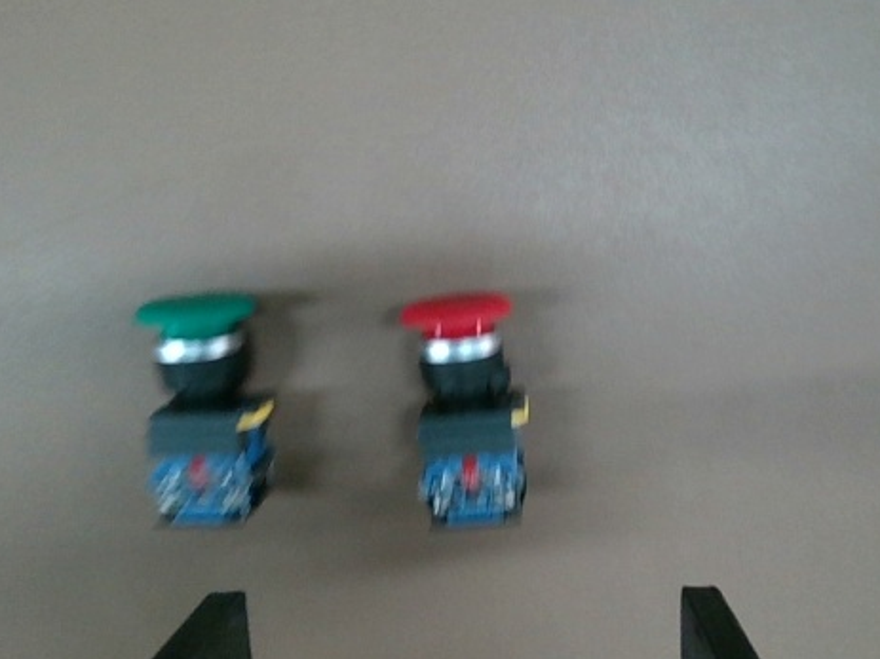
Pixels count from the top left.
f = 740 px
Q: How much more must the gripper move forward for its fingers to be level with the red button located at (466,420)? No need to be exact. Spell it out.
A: Nine centimetres
